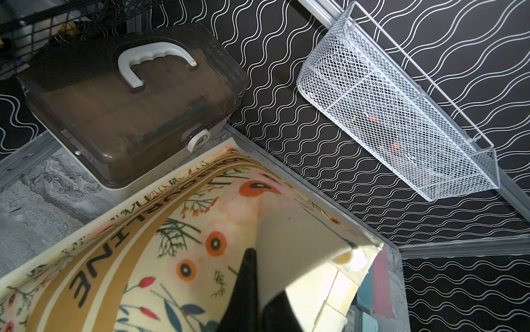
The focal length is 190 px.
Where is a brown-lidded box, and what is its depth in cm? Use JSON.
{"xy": [129, 108], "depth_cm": 26.6}
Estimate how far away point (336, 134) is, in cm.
52.7
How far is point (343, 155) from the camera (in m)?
0.570
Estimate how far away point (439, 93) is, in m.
0.377
